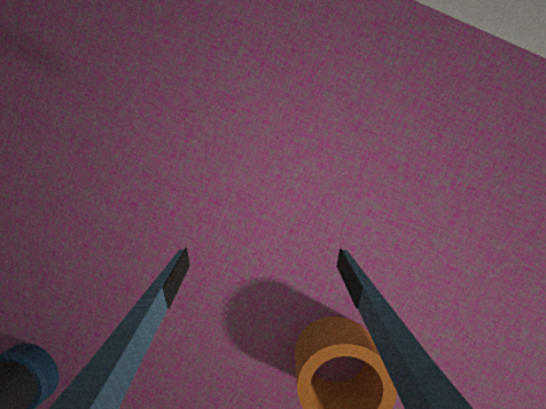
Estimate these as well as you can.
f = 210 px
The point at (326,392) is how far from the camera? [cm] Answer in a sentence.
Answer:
Its depth is about 26.0cm.
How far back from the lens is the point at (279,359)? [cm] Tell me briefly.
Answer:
Maybe 27.8cm.
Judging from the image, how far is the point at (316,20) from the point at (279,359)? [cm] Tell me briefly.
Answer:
Close to 41.2cm.
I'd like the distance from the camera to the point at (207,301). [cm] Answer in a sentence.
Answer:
The camera is 27.6cm from the point at (207,301).
